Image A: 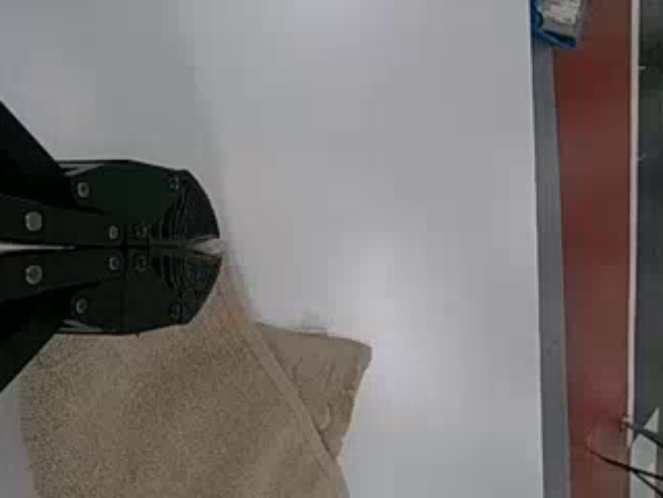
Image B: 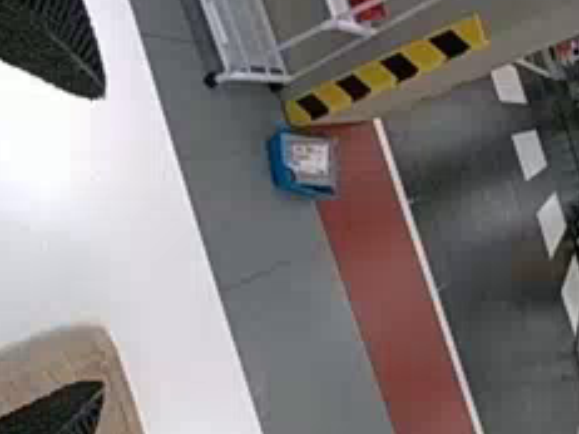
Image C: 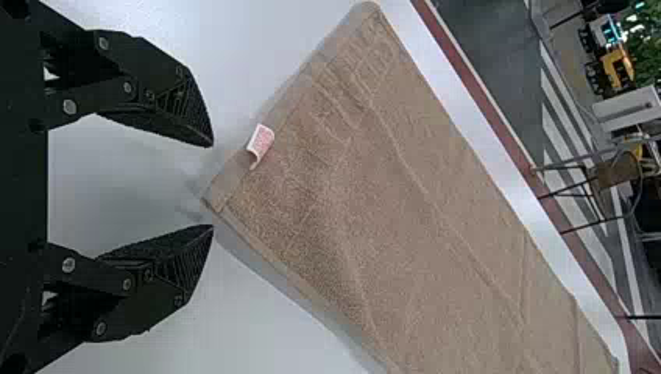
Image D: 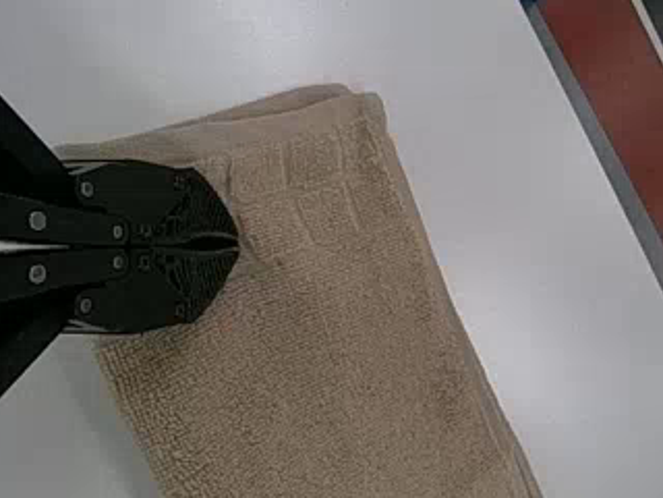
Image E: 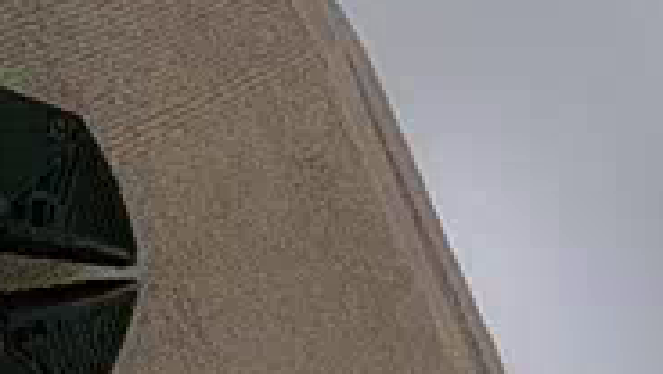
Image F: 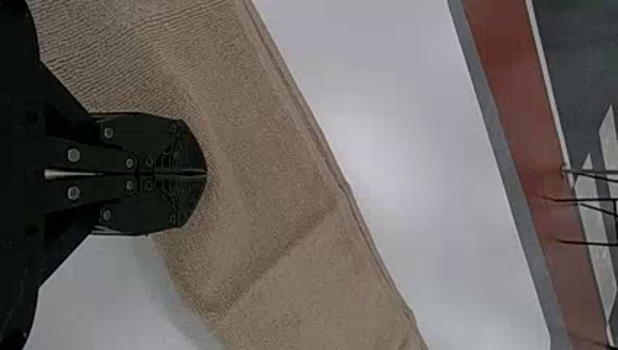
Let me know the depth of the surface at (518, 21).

90.3 inches

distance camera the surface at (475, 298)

18.6 inches

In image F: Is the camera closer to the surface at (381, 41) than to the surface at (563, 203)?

yes

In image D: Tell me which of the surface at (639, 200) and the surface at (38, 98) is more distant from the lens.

the surface at (639, 200)

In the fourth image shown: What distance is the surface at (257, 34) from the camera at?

13.5 inches

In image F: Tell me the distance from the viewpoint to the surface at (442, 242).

16.5 inches

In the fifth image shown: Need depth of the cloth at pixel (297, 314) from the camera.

10.5 inches

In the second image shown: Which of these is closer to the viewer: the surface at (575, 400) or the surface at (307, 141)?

the surface at (307, 141)

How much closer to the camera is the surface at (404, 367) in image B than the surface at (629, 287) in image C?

92.8 inches

